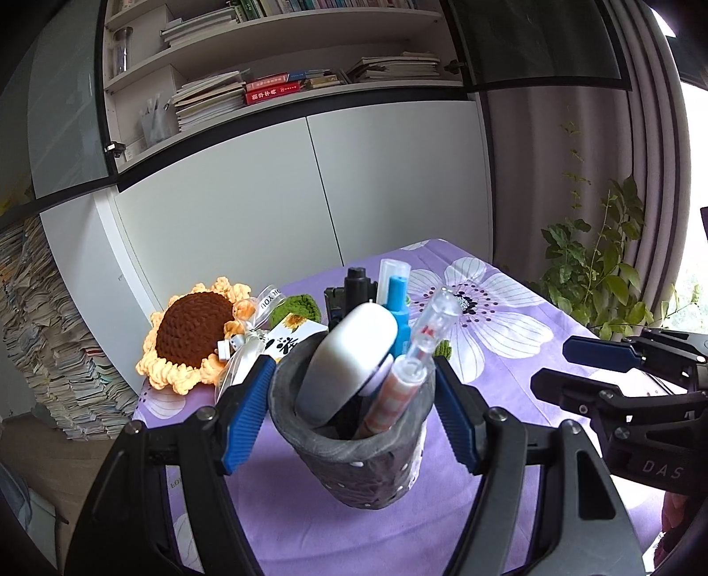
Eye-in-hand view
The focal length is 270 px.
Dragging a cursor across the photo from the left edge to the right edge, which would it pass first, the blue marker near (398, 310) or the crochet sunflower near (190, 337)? The crochet sunflower
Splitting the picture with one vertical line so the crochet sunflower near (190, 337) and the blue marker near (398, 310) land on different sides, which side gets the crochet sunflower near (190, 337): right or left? Left
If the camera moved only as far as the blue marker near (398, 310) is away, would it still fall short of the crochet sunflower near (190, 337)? Yes
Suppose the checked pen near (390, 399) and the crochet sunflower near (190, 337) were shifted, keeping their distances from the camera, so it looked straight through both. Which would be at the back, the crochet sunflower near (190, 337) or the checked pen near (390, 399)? The crochet sunflower
